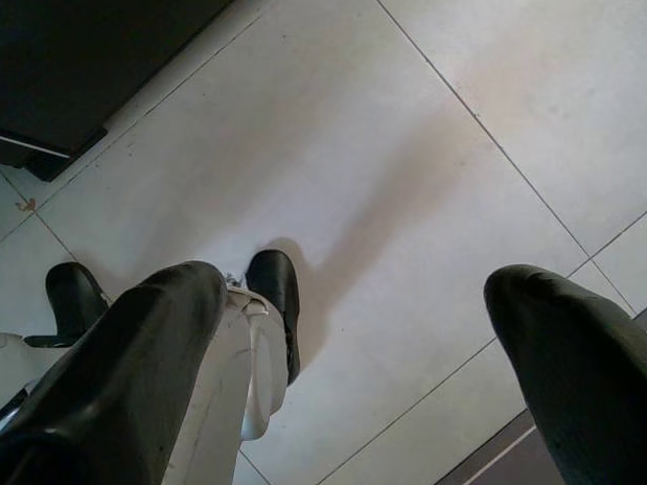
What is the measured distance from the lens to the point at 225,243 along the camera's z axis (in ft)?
1.934

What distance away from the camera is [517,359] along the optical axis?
0.090m

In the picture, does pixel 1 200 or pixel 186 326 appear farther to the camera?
pixel 1 200

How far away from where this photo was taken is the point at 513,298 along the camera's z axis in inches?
3.51

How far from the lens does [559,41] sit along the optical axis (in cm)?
57.1

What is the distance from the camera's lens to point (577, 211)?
23.46 inches

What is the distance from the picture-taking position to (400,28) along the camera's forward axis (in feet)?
1.855

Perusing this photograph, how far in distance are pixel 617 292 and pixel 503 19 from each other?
41.5 cm

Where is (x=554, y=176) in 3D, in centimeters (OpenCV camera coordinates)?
(32.4, -9.3, 59.1)

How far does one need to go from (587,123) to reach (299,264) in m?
0.446

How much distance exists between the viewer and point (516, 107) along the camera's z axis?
580 mm

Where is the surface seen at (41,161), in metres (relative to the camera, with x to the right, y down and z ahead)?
(-0.387, -0.111, 0.573)

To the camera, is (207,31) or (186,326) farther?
(207,31)

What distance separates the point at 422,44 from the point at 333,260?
1.042 ft

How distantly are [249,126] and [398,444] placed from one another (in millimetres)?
502

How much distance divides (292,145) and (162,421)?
1.741 feet

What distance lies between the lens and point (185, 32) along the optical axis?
0.555 metres

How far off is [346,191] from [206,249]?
0.693ft

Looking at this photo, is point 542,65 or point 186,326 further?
point 542,65

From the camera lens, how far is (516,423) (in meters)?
0.620

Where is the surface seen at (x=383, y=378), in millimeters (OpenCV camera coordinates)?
(86, 198, 613)
